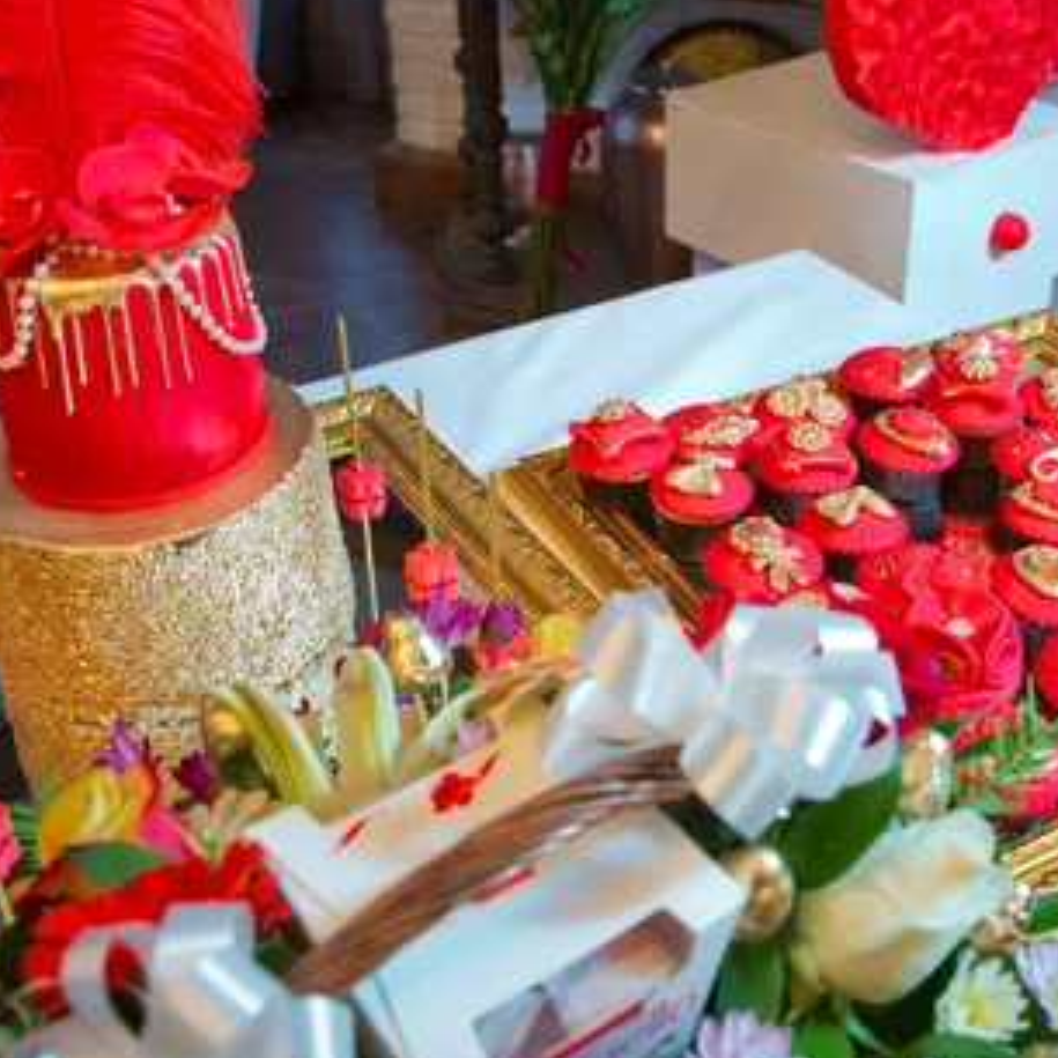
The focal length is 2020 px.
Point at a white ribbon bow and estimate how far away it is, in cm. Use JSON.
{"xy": [733, 702], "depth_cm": 76.9}
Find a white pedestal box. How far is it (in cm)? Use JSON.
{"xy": [875, 192], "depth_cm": 169.3}
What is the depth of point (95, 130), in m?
1.047
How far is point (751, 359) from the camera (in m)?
1.531
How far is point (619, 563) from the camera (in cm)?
126.8
